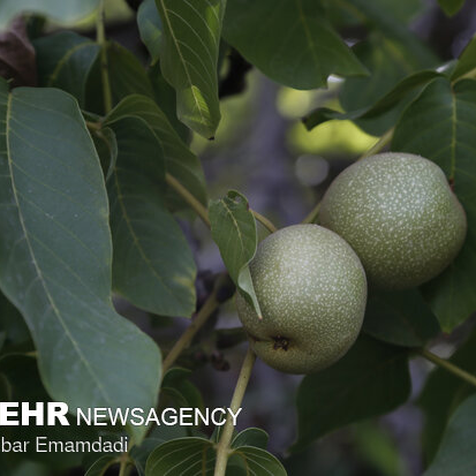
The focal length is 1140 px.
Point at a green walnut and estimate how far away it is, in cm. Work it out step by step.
Position in the image: (304, 299)
Endpoints: (294, 372), (315, 225)
Size in the image = sqrt((315 - 294)^2 + (372 - 225)^2) = 148 px
Physical size: about 4.7 cm
Distance = focal length * physical size / size in the image = 1140 * 4.7 / 148 = 36.2 cm
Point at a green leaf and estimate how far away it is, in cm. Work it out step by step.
Position in the image: (475, 182)
Endpoints: (461, 81), (475, 309)
Size in the image = sqrt((475 - 461)^2 + (309 - 81)^2) = 228 px
Physical size: about 8.1 cm
Distance = focal length * physical size / size in the image = 1140 * 8.1 / 228 = 40.5 cm
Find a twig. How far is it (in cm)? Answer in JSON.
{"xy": [463, 375], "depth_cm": 43.4}
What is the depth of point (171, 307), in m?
0.402
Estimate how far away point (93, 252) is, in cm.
34.3
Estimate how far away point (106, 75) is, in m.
0.455
